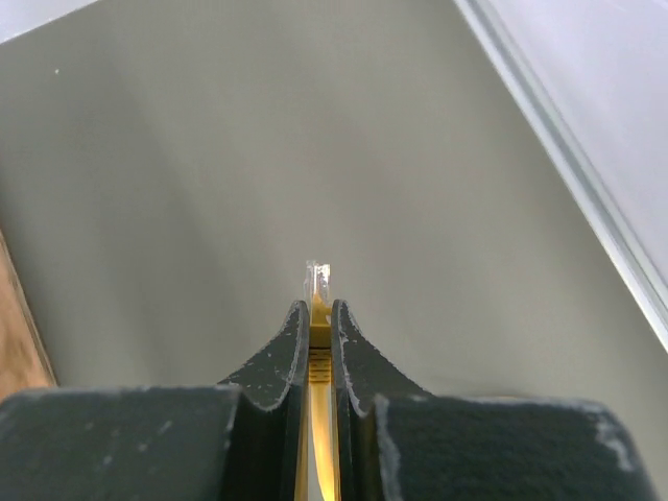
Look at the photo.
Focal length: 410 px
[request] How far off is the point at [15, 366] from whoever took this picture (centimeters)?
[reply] 35.6cm
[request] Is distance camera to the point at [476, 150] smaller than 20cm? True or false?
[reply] False
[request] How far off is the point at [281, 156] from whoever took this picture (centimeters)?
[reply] 38.3cm
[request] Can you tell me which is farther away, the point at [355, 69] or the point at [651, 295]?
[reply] The point at [355, 69]
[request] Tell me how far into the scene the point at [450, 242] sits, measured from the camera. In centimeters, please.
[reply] 35.6cm
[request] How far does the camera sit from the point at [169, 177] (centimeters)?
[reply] 38.8cm
